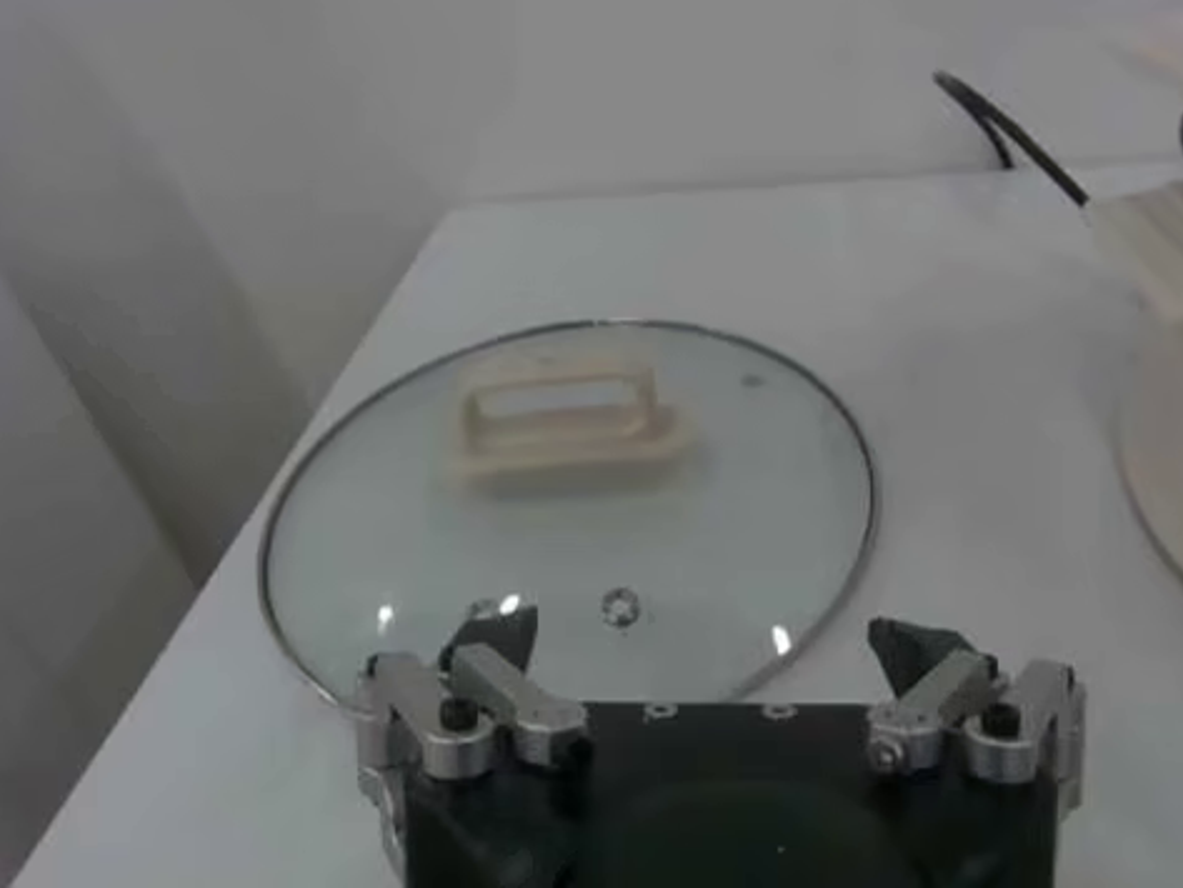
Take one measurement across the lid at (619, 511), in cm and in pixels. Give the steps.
Physical span ≈ 27.5 cm
Opposite edges: (270, 516), (873, 508)
Apparent span = √((873 − 270)² + (516 − 508)²) = 603 px
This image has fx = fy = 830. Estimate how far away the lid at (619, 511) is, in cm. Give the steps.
Distance = focal length × physical span ÷ apparent span = 830 × 27.5 ÷ 603 = 37.9 cm
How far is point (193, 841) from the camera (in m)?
0.27
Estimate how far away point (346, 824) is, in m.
0.27
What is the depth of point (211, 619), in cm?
34.4
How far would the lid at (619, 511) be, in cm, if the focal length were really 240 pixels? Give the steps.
Distance = focal length × physical span ÷ apparent span = 240 × 27.5 ÷ 603 = 10.9 cm
